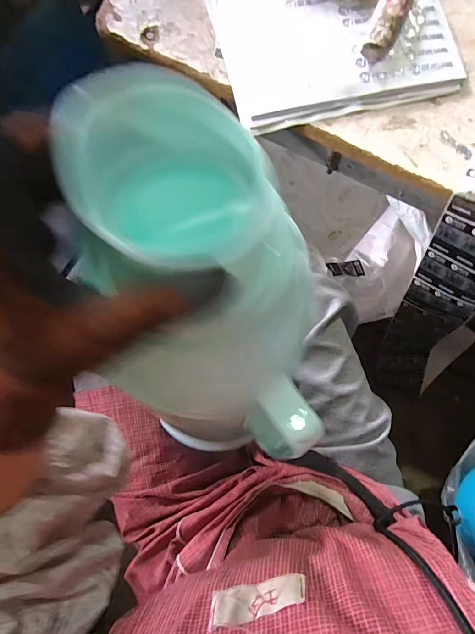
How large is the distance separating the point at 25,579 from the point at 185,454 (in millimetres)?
238

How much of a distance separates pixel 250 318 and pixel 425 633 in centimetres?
18.8

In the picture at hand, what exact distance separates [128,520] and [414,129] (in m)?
0.568

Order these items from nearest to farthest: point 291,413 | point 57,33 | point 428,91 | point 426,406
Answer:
point 291,413, point 428,91, point 57,33, point 426,406

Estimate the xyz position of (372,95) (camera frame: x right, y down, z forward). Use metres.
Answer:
(0.158, -0.241, 0.437)

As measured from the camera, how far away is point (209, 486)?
432 mm

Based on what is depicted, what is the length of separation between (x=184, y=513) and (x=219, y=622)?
22.4 cm

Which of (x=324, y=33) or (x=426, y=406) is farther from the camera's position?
(x=426, y=406)

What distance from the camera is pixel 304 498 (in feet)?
1.200

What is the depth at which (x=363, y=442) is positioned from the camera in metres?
0.409

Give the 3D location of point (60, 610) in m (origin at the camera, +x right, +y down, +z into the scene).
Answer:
(-0.125, 0.211, 0.239)

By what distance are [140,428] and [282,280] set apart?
0.335 m

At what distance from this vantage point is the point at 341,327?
462mm

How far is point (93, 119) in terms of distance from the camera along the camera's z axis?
151mm

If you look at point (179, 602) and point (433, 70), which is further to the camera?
point (433, 70)

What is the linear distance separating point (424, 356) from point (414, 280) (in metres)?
0.286

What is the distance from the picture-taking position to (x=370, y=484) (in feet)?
1.283

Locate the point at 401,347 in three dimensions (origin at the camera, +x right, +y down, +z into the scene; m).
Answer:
(0.346, 0.072, 0.710)

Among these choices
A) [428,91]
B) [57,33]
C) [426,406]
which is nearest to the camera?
[428,91]

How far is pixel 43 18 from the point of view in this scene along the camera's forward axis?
0.499 m

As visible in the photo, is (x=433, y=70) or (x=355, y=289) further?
(x=355, y=289)

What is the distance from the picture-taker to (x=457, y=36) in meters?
0.457

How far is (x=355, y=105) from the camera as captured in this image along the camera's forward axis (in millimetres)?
438
